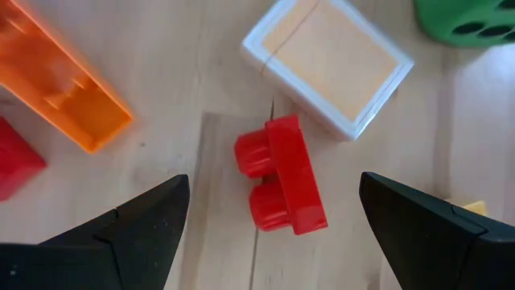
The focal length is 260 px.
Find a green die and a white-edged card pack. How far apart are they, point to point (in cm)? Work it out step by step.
Green die: at (466, 19), depth ≈ 15.5 cm
White-edged card pack: at (329, 65), depth ≈ 15.9 cm
Difference in the image plane ≈ 8.5 cm
Depth difference = 15.9 - 15.5 = 0.4 cm
Distance = sqrt(difference in the image plane^2 + depth difference^2) = sqrt(8.5^2 + 0.4^2) = 8.5 cm
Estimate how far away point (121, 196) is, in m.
0.160
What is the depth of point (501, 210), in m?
0.186
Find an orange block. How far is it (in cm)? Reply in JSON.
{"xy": [65, 76], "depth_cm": 13.3}
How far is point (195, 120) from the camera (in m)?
0.167
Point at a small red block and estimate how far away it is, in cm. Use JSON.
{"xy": [280, 185], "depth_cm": 14.5}
